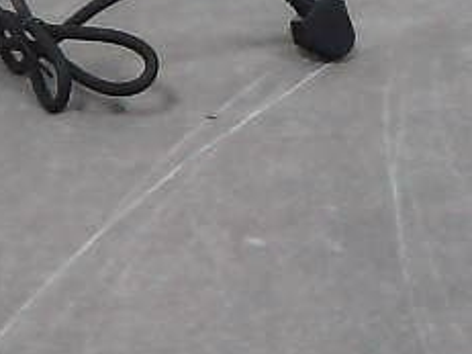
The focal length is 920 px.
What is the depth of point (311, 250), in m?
0.378
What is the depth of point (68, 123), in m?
0.483
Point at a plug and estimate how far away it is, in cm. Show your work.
Position in the image: (325, 25)
Edges: (310, 12), (351, 53)
Size in pixels = sqrt((351 - 310)^2 + (53 - 12)^2) = 58 px
Physical size: about 3.4 cm
Distance from the camera = focal length * physical size / size in pixels = 920 * 3.4 / 58 = 53.9 cm
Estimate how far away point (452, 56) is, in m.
0.548
